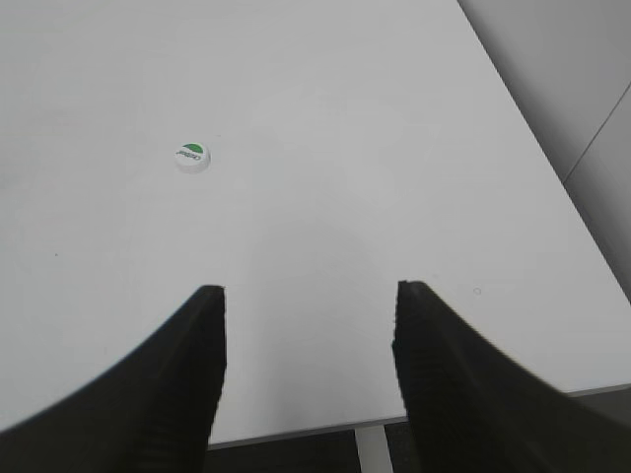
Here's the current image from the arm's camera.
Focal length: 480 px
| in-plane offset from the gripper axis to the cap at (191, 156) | 0.105 m to the left, then 0.058 m down |
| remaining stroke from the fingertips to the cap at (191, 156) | 0.329 m |
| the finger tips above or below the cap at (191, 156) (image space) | below |
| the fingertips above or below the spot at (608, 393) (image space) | above |
